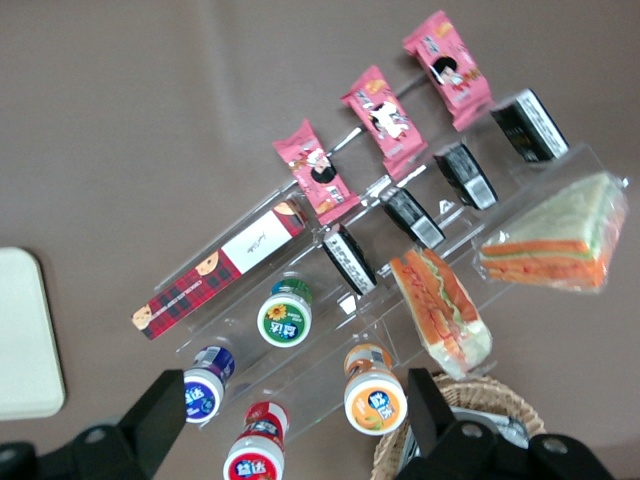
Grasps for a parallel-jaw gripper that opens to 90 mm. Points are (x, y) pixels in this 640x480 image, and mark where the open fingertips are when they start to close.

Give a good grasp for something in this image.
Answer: [[360, 139], [405, 107]]

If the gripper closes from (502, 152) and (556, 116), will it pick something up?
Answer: Yes

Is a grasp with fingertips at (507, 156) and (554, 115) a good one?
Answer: Yes

